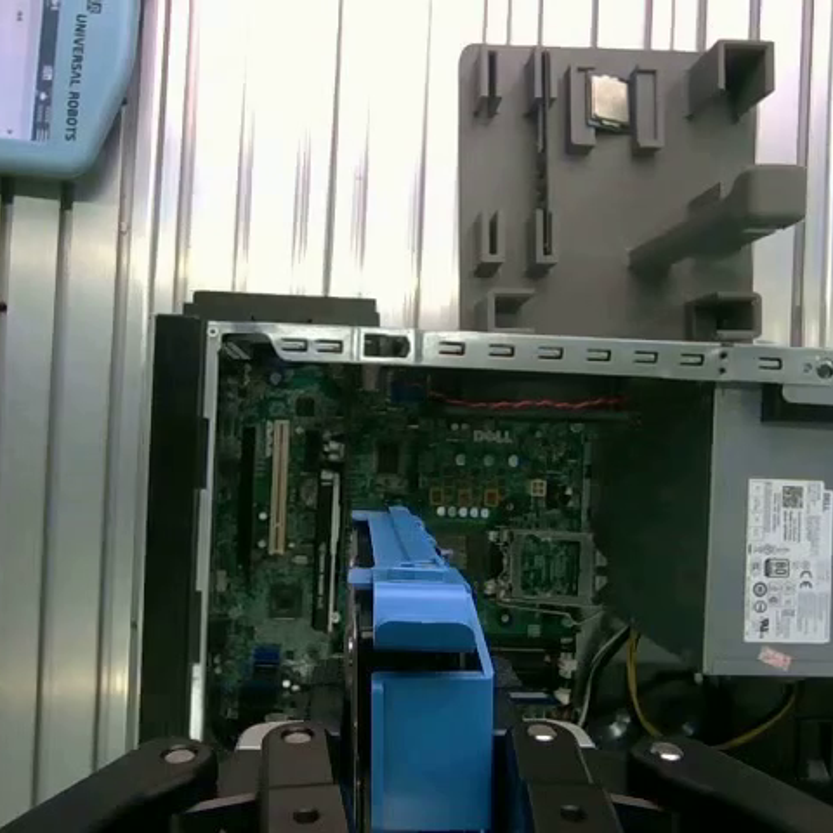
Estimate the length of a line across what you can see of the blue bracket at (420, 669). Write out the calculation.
Real span ≈ 2.1 cm
Endpoints: (372, 674), (489, 663)
Span in pixels = √((489 - 372)² + (674 - 663)²) = 118 px
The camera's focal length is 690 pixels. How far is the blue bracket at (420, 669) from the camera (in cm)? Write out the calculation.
Distance = focal length · real span / span in pixels = 690 · 2.1 / 118 = 12.3 cm
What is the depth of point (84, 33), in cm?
43.2
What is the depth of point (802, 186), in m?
0.34
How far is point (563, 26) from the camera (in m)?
0.49
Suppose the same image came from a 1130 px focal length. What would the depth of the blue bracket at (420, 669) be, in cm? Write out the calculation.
Distance = focal length · real span / span in pixels = 1130 · 2.1 / 118 = 20.1 cm
